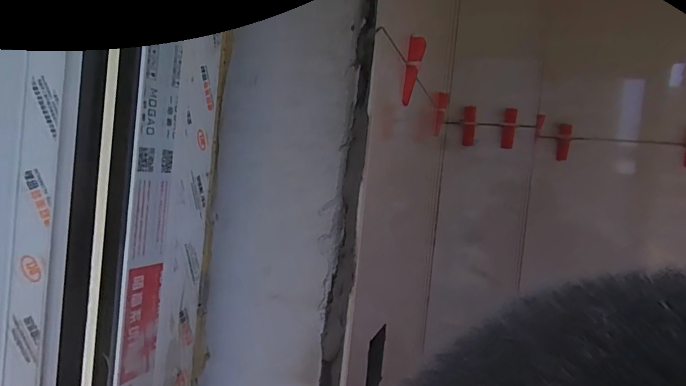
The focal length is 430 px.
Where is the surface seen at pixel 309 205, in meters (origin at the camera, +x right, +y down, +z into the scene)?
(-0.032, 0.012, 0.410)

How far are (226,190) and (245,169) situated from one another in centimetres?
3.1

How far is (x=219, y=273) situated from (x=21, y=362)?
0.566 feet

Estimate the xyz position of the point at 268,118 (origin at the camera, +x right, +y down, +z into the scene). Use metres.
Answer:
(-0.074, -0.074, 0.420)

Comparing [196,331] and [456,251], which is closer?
[196,331]

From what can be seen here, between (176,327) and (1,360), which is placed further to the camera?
(176,327)

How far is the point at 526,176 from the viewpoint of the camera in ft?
2.479

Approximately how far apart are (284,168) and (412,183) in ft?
1.393

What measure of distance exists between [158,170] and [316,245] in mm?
158

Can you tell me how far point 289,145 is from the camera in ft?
1.354

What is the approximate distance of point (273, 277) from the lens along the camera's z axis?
426mm

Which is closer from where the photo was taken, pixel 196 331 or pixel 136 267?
pixel 136 267

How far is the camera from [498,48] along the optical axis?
100.7cm

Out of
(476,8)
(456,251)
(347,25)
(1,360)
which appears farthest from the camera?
(476,8)

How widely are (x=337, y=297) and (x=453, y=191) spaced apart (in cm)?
46.8

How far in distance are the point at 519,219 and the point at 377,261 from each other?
0.270m

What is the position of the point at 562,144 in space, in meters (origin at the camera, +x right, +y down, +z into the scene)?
(0.423, -0.094, 0.824)

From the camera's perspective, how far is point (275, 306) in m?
0.425

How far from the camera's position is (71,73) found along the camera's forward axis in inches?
12.70

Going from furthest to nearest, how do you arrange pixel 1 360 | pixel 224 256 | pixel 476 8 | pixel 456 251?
1. pixel 476 8
2. pixel 456 251
3. pixel 224 256
4. pixel 1 360

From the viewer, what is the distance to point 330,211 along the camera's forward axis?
403 mm

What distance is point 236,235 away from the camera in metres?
0.437

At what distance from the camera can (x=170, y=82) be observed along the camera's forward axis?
374 mm
